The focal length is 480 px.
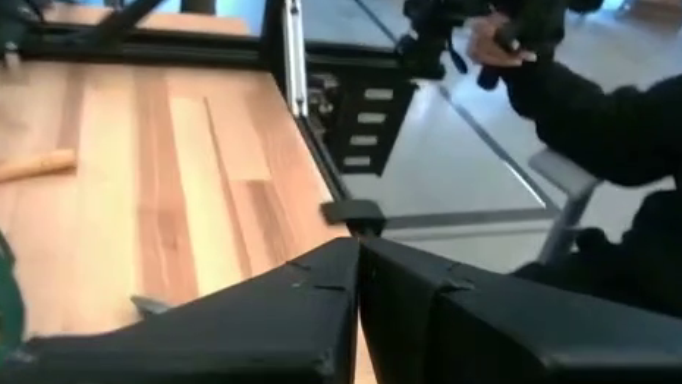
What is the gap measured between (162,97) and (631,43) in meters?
4.52

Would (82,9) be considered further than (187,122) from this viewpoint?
Yes

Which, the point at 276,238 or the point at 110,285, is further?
the point at 276,238

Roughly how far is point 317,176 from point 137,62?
0.940 feet

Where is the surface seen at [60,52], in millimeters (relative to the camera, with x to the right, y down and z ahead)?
(-332, -166, 536)

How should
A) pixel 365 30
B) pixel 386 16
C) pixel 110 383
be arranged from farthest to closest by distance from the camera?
pixel 386 16 → pixel 365 30 → pixel 110 383

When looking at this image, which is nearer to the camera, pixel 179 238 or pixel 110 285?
pixel 110 285

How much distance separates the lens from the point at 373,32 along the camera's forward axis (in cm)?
325.5

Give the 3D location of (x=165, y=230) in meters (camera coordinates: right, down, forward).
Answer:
(-0.146, 0.032, 0.386)

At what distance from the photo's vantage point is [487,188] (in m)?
2.18

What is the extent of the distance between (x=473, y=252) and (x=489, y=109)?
1.33m

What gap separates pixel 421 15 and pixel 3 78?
549mm

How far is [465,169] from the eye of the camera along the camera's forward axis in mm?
2263

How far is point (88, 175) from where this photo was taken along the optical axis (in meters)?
0.41

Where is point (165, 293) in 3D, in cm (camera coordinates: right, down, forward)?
(-12.9, 7.4, 34.1)

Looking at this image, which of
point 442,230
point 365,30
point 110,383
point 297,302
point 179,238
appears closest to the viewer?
point 110,383

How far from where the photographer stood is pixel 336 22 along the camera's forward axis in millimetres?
3229

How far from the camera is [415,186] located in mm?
2053

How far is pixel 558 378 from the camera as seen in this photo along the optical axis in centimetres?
3.6

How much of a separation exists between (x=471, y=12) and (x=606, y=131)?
0.25 m

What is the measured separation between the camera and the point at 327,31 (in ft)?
9.98

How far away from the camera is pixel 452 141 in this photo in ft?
8.05
